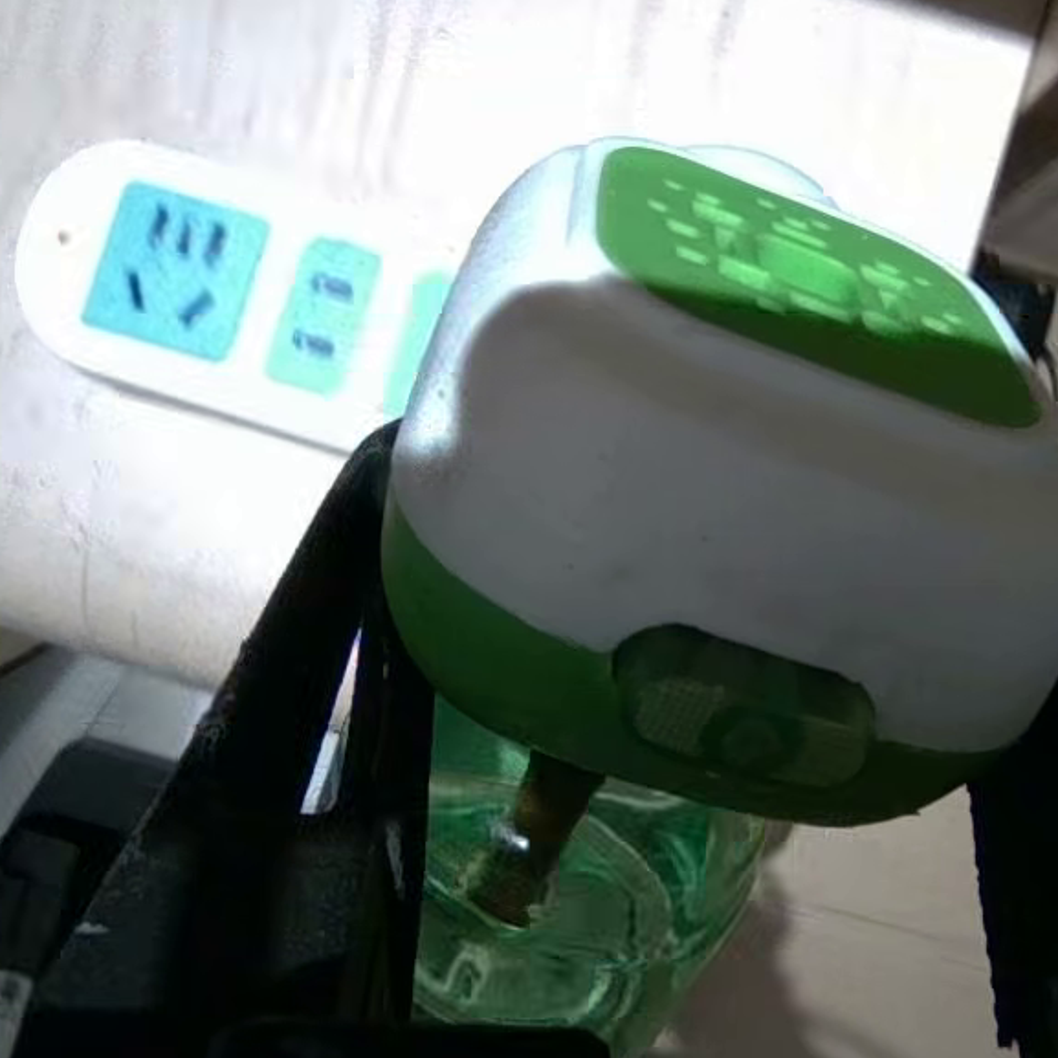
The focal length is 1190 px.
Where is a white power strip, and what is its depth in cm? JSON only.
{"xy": [226, 290], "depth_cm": 28.2}
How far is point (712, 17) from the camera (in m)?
0.29
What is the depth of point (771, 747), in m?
0.09
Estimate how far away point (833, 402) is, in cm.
8.6
